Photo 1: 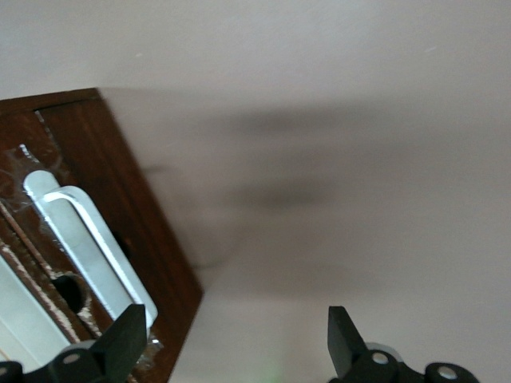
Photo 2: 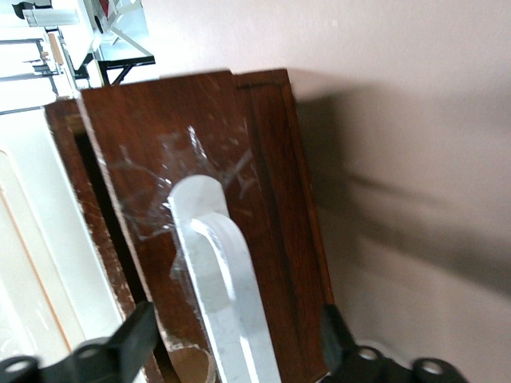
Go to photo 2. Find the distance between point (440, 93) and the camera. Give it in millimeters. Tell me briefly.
Estimated at 194 millimetres.
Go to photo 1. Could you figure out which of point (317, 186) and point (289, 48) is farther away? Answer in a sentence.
Point (317, 186) is farther.
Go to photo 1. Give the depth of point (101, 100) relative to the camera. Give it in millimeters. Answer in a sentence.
I'd estimate 404 millimetres.
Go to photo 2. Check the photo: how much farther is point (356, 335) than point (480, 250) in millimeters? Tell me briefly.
161 millimetres, approximately.
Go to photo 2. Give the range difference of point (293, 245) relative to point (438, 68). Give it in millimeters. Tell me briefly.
146 millimetres more distance.
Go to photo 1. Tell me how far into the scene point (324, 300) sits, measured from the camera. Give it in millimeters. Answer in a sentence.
It's roughly 513 millimetres from the lens.
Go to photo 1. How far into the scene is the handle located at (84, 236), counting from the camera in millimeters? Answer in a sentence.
The handle located at (84, 236) sits about 315 millimetres away.
